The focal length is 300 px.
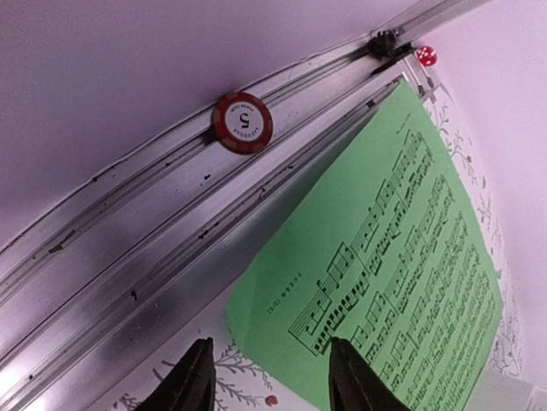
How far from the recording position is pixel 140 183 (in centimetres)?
14.2

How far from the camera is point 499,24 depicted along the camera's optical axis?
0.619 ft

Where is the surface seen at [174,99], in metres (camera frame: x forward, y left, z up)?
(0.128, 0.046, 0.049)

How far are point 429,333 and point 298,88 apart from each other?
0.201 m

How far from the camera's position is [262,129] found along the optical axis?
181 millimetres

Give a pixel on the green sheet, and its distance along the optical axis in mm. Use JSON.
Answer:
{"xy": [388, 258], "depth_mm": 164}

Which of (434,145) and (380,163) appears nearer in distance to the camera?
(380,163)

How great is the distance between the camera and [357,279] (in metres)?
0.149

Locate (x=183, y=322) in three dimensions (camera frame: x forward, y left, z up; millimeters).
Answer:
(115, 37, -49)

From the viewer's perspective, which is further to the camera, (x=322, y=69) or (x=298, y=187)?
(x=322, y=69)

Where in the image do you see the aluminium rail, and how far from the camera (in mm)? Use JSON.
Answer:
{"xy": [125, 258], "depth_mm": 118}

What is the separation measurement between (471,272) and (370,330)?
0.144 meters

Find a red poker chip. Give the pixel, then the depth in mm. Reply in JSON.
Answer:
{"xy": [243, 122], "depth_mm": 175}

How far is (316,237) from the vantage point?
13.8cm

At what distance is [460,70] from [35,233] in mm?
370

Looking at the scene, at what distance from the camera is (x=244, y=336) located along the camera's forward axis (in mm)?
114

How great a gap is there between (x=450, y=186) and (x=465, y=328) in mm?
127

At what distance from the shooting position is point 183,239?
12.5cm

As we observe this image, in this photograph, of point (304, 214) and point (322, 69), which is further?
point (322, 69)

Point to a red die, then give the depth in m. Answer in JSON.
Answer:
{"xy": [426, 55], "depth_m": 0.252}

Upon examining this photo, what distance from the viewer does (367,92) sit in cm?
20.3
